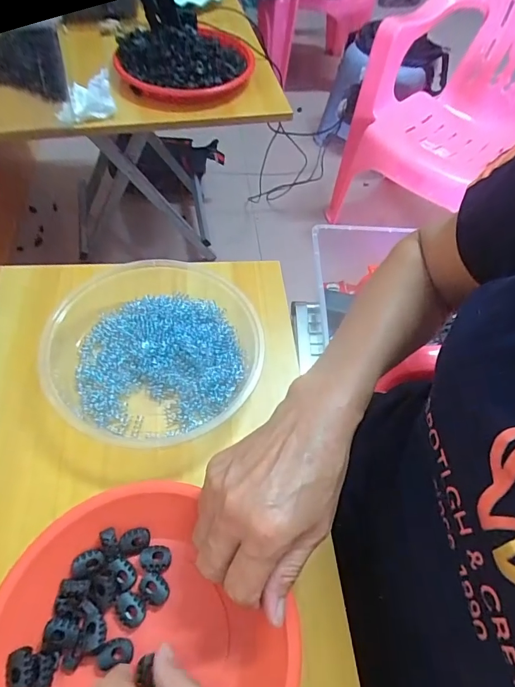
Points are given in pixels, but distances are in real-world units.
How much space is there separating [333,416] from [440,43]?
1330 millimetres

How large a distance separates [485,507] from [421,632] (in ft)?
0.72

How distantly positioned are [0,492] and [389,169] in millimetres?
974

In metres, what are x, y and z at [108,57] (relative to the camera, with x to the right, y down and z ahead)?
(-0.264, -0.505, 0.740)

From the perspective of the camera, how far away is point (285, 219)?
129.5 centimetres

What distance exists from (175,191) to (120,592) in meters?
1.17

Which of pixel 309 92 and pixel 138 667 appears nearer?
pixel 138 667

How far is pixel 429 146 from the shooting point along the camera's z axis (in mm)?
1015

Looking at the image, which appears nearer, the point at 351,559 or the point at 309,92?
the point at 351,559

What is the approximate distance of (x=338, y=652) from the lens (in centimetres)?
29.2

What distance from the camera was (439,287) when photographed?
0.35 m

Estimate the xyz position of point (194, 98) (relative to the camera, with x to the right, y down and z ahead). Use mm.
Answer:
(-104, -407, 696)

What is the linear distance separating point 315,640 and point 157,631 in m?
0.11

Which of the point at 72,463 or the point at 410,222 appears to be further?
the point at 410,222

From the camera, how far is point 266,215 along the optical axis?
1.28m

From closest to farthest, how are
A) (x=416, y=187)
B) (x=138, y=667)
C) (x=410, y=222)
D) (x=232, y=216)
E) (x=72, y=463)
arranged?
(x=138, y=667), (x=72, y=463), (x=416, y=187), (x=232, y=216), (x=410, y=222)

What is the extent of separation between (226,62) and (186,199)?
597mm

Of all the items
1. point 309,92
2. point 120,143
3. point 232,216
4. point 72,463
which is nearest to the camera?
point 72,463

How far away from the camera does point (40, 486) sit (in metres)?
0.33

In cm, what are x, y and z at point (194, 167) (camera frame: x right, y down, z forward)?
(-19.2, -53.3, 126.7)

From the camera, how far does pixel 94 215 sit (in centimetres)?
131.9

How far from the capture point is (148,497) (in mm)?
313

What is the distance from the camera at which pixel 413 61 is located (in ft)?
3.56
